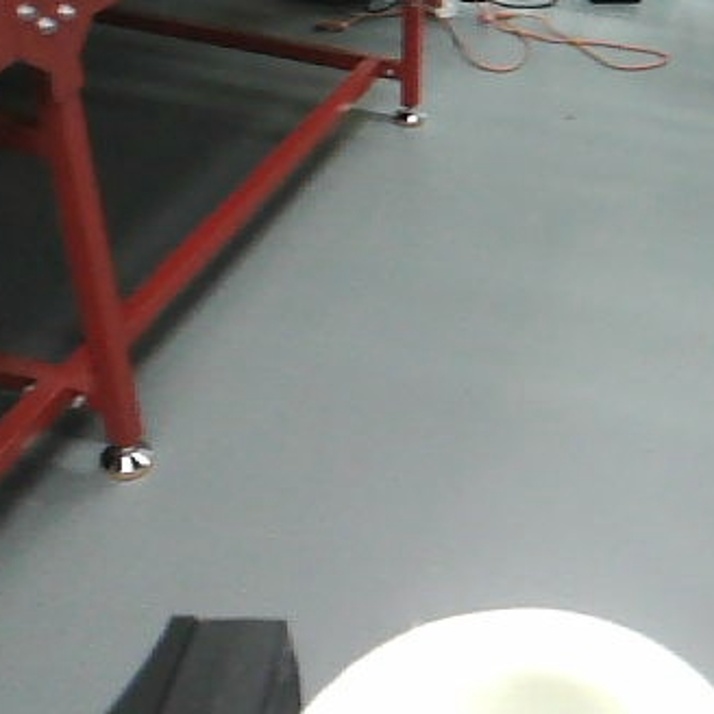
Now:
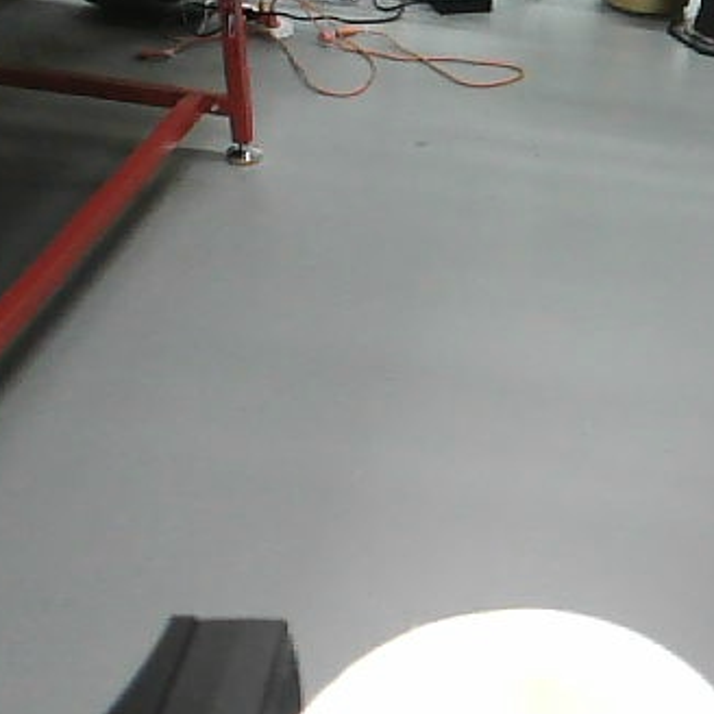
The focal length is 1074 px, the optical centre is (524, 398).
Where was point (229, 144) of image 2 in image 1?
[397, 108]
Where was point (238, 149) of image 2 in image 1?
[404, 112]
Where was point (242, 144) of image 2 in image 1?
[409, 108]
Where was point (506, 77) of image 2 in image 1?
[651, 62]
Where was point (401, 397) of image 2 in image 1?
[542, 334]
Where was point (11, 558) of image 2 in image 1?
[206, 436]
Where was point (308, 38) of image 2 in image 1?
[469, 18]
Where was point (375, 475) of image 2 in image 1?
[516, 398]
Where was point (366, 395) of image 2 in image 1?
[511, 330]
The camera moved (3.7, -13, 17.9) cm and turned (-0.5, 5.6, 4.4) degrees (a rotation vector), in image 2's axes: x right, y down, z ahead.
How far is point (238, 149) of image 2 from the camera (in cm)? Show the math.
Same point in image 1: (404, 112)
Lens distortion: small
Without the rotation = (404, 112) rotated by (0.5, -5.6, -4.4) degrees = (273, 111)
Disparity in y = 111 - 149 = -38 px
Pixels from centre = 111 - 398 = -287 px
Depth = (focal length × move down - pixels from centre × move ahead) / disparity = (1074 × (-13) - (-287) × 17.9) / (-38) = (-13962 - (-5137.3)) / (-38) = -8824.7 / (-38) = 232.2 cm
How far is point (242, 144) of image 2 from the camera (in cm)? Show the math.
Same point in image 1: (409, 108)
Lens distortion: small
Without the rotation = (409, 108) rotated by (0.5, -5.6, -4.4) degrees = (278, 107)
Disparity in y = 107 - 144 = -37 px
Pixels from centre = 107 - 398 = -291 px
Depth = (focal length × move down - pixels from centre × move ahead) / disparity = (1074 × (-13) - (-291) × 17.9) / (-37) = (-13962 - (-5208.9)) / (-37) = -8753.1 / (-37) = 236.6 cm
